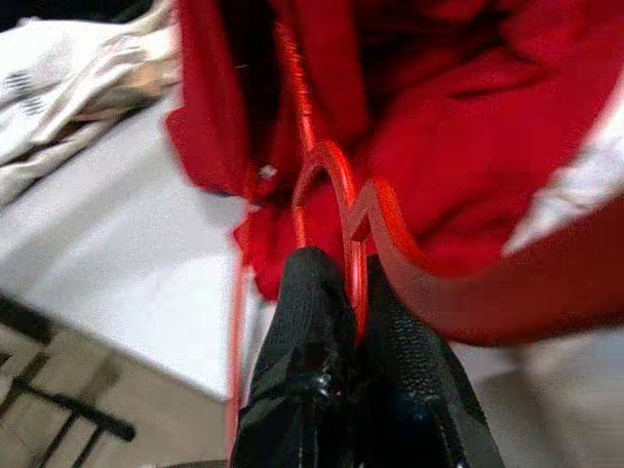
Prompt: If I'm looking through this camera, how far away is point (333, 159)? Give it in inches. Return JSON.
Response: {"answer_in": 3.7}

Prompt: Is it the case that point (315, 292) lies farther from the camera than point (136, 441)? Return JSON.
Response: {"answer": false}

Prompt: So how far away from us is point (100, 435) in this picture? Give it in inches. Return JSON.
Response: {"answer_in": 33.6}

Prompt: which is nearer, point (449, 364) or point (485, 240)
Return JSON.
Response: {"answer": "point (449, 364)"}

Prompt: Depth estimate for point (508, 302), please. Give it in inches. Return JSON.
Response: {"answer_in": 2.2}

